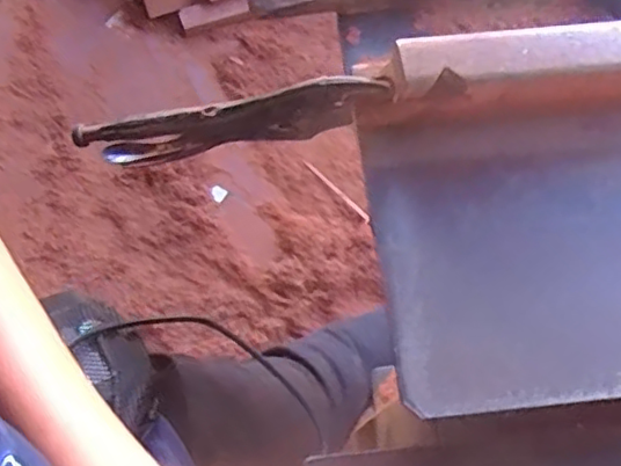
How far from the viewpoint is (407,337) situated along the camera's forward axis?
1.378ft

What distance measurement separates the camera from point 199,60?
1440mm

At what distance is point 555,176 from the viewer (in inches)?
18.18

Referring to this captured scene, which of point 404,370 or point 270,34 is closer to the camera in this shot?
point 404,370

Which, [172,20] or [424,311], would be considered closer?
[424,311]

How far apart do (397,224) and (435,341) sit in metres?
0.074

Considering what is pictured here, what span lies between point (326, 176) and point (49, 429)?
99.4 cm

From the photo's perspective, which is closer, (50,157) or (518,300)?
(518,300)

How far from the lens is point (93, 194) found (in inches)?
52.35

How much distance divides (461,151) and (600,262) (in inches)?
4.27

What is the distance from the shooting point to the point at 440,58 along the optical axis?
1.438ft

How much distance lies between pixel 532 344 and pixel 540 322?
0.048ft

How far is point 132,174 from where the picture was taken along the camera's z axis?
1315 millimetres

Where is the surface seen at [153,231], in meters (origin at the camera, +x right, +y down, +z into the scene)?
(-0.290, -0.005, 1.294)

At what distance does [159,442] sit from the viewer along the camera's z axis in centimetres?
48.1

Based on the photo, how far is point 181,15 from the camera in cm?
142.5

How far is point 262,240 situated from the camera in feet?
4.211

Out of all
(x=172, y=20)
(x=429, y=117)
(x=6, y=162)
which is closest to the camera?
(x=429, y=117)

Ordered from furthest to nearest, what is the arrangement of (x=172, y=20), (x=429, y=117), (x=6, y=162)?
(x=172, y=20)
(x=6, y=162)
(x=429, y=117)

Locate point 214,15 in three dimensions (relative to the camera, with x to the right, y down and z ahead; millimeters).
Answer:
(-197, -449, 1412)

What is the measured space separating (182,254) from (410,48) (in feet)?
2.979

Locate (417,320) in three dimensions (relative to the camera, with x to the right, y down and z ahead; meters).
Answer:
(0.063, 0.051, 0.425)

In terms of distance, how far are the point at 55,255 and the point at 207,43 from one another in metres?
0.530
